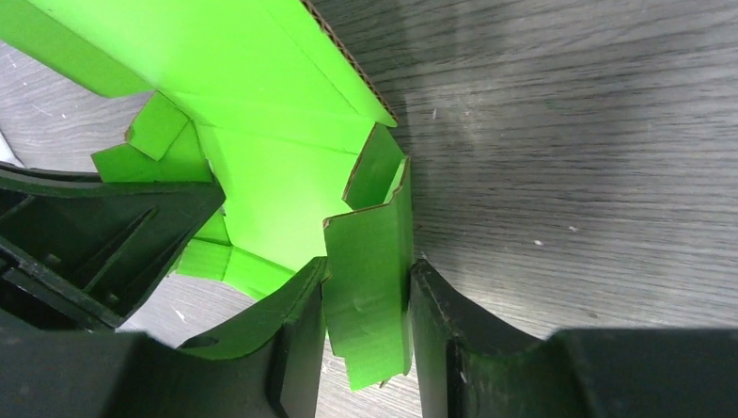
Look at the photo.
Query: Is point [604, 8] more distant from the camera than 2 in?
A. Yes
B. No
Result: A
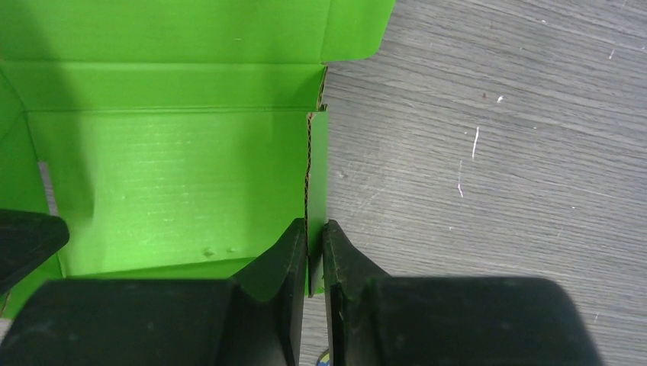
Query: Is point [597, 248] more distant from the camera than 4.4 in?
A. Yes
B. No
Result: A
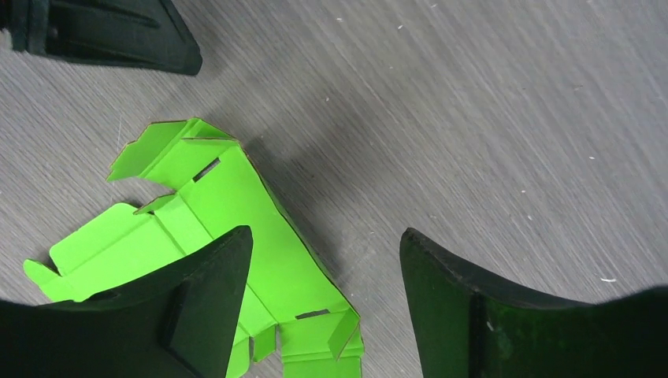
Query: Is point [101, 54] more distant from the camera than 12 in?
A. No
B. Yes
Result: A
